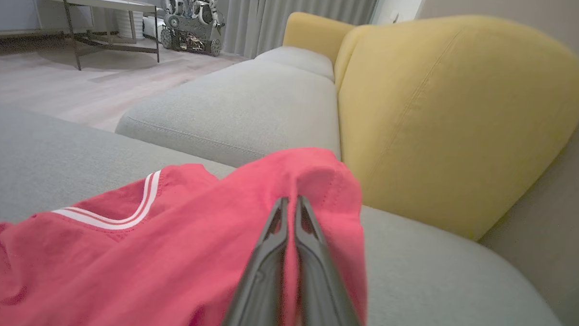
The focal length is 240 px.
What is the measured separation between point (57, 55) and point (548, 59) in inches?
109.76

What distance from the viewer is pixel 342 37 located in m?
2.439

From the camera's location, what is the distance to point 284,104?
75.1cm

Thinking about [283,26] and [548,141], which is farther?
[283,26]

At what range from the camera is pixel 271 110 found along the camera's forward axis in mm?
685

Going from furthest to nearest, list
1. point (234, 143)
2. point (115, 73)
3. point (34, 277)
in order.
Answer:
1. point (115, 73)
2. point (234, 143)
3. point (34, 277)

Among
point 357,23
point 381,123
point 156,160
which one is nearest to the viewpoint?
point 156,160

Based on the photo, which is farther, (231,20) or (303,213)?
(231,20)

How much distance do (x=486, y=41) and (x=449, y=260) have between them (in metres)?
0.324

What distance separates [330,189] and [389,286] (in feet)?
0.684

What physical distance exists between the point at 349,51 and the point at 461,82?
4.092ft

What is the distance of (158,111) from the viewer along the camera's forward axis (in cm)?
57.0

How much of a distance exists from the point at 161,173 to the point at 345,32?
8.557ft

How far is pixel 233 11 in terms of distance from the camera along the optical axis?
3324 mm

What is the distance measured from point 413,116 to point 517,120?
154mm

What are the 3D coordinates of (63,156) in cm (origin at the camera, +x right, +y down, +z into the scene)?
(-30.6, -1.0, 31.2)

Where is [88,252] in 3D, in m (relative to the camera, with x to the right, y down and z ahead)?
(-0.152, 0.067, 0.169)

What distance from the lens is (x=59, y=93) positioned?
1.312 metres

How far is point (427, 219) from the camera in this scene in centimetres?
46.8

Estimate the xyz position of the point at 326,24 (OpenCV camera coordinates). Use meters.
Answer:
(0.361, -1.361, 2.464)

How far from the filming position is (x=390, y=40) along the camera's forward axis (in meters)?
0.641

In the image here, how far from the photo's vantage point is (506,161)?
394 mm

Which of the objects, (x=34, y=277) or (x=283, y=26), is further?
(x=283, y=26)
